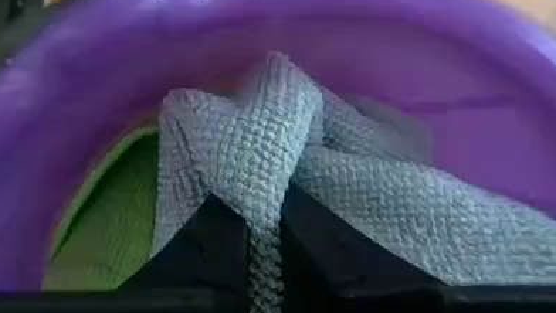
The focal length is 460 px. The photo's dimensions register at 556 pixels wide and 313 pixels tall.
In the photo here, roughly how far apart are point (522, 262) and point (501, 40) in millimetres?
43

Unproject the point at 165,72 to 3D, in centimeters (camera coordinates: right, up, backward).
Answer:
(-2.6, 1.9, -10.4)

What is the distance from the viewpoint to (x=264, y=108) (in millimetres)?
94

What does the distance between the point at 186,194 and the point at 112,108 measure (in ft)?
0.106

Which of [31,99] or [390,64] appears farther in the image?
[390,64]

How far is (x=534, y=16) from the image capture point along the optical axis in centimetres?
24.3

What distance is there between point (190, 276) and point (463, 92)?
84 millimetres

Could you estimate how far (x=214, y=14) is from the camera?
8.8 centimetres

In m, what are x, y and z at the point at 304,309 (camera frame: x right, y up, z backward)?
(0.004, -0.025, -0.078)

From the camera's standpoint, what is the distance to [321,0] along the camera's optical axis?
3.51 inches

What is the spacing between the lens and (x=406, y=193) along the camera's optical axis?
9.5cm

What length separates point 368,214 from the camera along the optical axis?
0.310 feet

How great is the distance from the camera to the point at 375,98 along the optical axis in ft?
0.409

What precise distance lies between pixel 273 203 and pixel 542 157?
7.4 cm

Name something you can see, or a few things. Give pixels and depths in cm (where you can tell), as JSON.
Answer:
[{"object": "purple bucket", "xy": [190, 2], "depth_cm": 8.5}, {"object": "green cloth", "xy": [107, 214]}]

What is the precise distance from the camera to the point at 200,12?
0.284 feet
